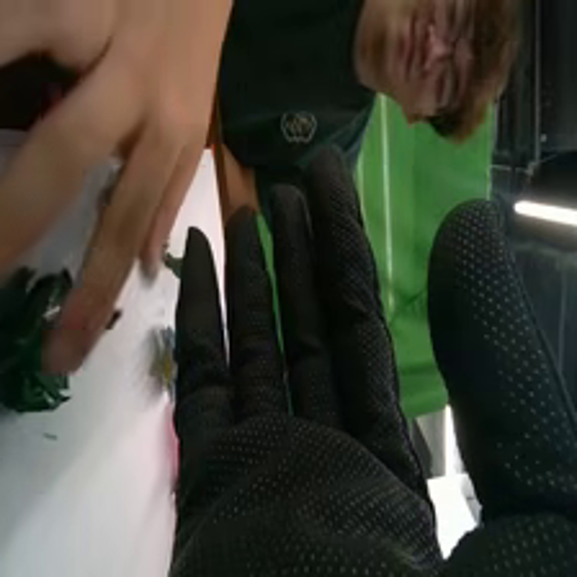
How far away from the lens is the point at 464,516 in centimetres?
269.5

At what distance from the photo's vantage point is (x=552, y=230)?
1.917 meters

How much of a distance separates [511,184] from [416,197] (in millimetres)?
1559

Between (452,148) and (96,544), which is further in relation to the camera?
(452,148)

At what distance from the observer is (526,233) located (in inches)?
84.42

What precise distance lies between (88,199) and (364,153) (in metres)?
1.364

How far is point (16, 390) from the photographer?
130 mm

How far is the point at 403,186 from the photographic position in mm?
1419

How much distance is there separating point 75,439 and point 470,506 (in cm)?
333.1

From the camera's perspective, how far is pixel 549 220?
184.8 centimetres

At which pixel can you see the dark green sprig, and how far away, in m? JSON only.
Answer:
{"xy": [32, 341], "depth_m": 0.138}

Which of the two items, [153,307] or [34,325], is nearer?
[34,325]

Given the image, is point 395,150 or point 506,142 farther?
point 506,142

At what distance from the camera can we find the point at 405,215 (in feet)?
4.680

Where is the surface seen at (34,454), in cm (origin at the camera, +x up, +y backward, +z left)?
(-4.5, -13.7, 12.2)

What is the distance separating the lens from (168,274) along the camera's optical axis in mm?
278

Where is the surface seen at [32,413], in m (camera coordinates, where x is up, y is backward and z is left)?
(-0.034, -0.138, 0.124)

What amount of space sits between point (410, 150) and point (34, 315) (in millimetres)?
1492
